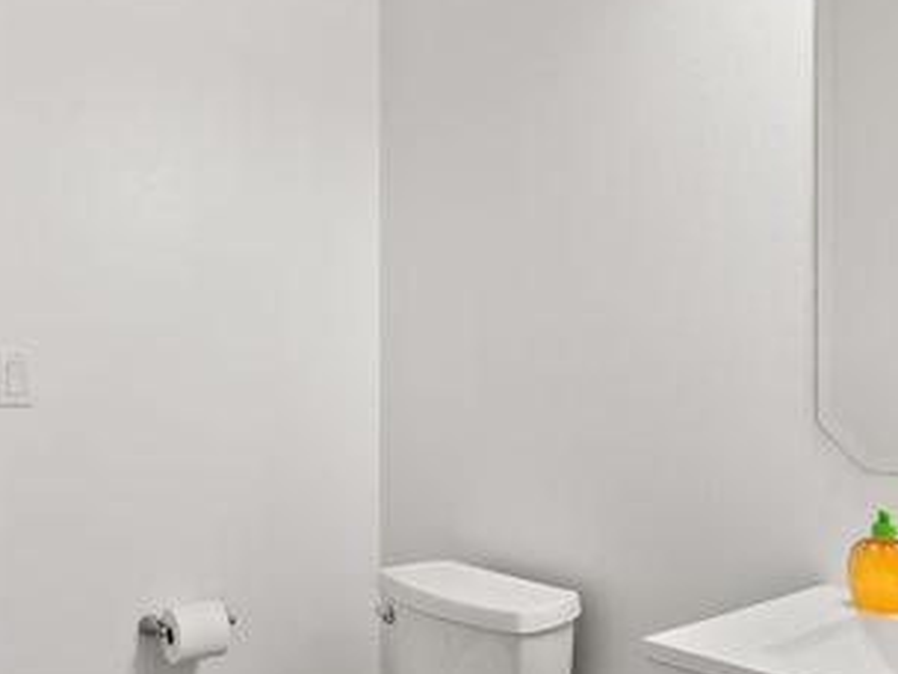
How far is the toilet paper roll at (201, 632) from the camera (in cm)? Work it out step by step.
Edges: (163, 633), (233, 633)
True size ≈ 14.8 cm
Size in the image = 233 - 163 = 70 px
Focal length ≈ 930 px
Distance = focal length * true size / size in the image = 930 * 14.8 / 70 = 196.6 cm
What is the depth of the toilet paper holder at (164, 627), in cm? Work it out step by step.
Edges: (138, 633), (233, 613)
True size ≈ 20.8 cm
Size in the image = sqrt((233 - 138)^2 + (633 - 613)^2) = 97 px
Distance = focal length * true size / size in the image = 930 * 20.8 / 97 = 199.4 cm
